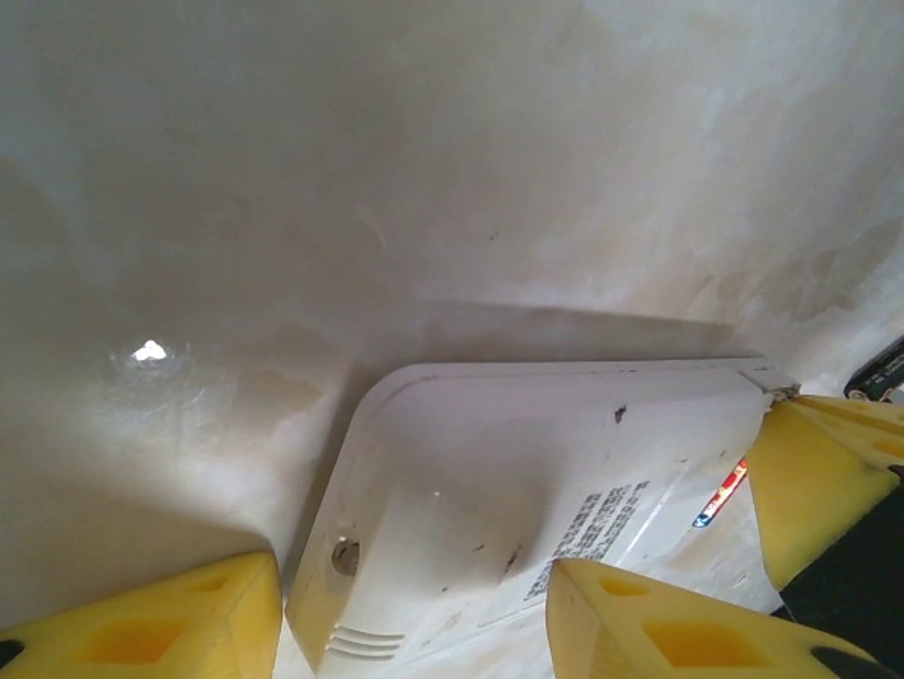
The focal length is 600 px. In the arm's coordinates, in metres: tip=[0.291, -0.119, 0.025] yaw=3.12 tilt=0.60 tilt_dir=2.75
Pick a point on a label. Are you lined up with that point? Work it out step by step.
Label: pixel (602, 522)
Where the gripper would land if lowered vertically: (415, 585)
Error right in the picture ≈ 0.035 m
Error up in the picture ≈ -0.001 m
Picture right, in the arm's axes = (cos(yaw), sin(yaw)) = (cos(3.12), sin(3.12)) = (-1.000, 0.022)
Picture up, in the arm's axes = (-sin(yaw), cos(yaw)) = (-0.022, -1.000)
Move = error right * picture right + error up * picture up = 0.035 * (-1.000, 0.022) + (-0.001) * (-0.022, -1.000) = (-0.035, 0.002) m
New position = tip + move = (0.291, -0.119) + (-0.035, 0.002) = (0.256, -0.117) m
Distance to move = sqrt((-0.035)^2 + 0.002^2) = 0.035 m
Lined up (within 0.02 m)? 0.035 >= 0.02, so no
